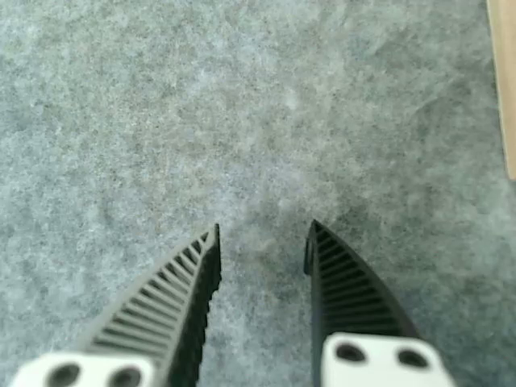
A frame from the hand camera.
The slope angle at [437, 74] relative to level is 0°.
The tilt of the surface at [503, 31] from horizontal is 82°.
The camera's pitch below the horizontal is 81°.
